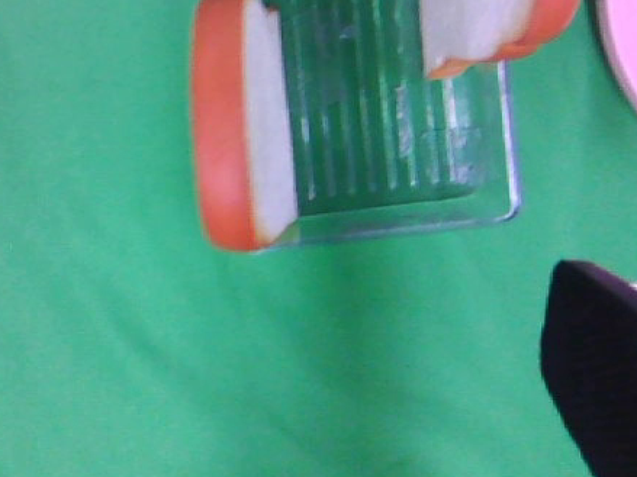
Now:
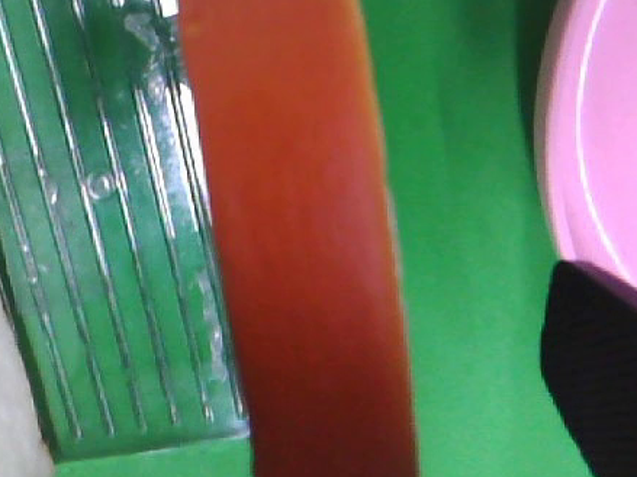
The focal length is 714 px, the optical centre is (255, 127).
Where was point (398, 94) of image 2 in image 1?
out of view
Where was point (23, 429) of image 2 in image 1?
[290, 175]
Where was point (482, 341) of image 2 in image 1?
[566, 145]
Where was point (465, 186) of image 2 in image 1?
[554, 43]
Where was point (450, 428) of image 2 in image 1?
[548, 206]
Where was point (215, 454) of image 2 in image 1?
[397, 217]
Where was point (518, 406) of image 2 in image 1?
[590, 192]
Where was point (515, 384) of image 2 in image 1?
[588, 176]
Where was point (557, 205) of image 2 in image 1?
[612, 24]
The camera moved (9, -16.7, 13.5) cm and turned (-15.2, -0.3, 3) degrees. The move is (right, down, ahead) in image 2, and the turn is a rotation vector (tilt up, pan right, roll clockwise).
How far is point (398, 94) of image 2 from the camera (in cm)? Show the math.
In image 1: out of view, so can't triangulate
Depth ≈ 20.8 cm
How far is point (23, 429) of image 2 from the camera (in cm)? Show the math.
In image 1: (290, 175)
Lens distortion: small
Without the rotation = (290, 175) rotated by (15.2, 0.3, -3) degrees = (292, -18)
Parallax in y = -18 − 429 = -447 px
Pixels from centre = -18 − 127 = -145 px
Depth = (focal length × move down − pixels from centre × move ahead) ÷ parallax = (714 × (-16.7) − (-145) × 13.5) ÷ (-447) = (-11923.8 − (-1957.5)) ÷ (-447) = -9966.3 ÷ (-447) = 22.3 cm
